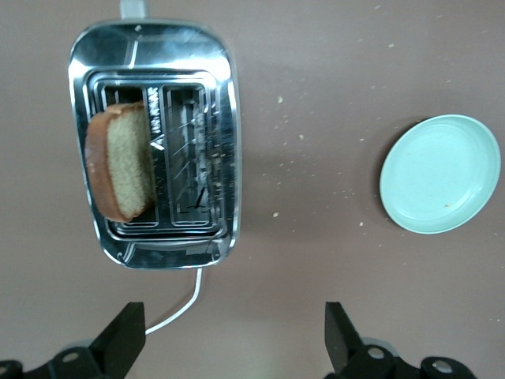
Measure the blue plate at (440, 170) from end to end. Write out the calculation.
Real span ≈ 20.0 cm
Endpoints: (393, 220), (486, 127)
Span in the image = √((486 - 393)² + (220 - 127)²) = 132 px
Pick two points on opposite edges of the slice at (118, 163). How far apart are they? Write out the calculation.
Real span ≈ 10.5 cm
Endpoints: (113, 105), (123, 221)
Span in the image = √((123 - 113)² + (221 - 105)²) = 116 px
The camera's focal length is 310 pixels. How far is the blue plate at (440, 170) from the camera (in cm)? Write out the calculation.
Distance from the camera = focal length · real span / span in the image = 310 · 20.0 / 132 = 47.0 cm
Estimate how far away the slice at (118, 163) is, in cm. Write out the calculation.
Distance from the camera = focal length · real span / span in the image = 310 · 10.5 / 116 = 28.1 cm
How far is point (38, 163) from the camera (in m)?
0.466
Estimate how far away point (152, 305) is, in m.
0.554
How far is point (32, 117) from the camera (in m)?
0.445
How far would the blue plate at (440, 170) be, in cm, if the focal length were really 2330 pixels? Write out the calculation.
Distance from the camera = focal length · real span / span in the image = 2330 · 20.0 / 132 = 353.0 cm
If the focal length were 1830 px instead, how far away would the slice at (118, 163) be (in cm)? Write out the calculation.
Distance from the camera = focal length · real span / span in the image = 1830 · 10.5 / 116 = 165.6 cm
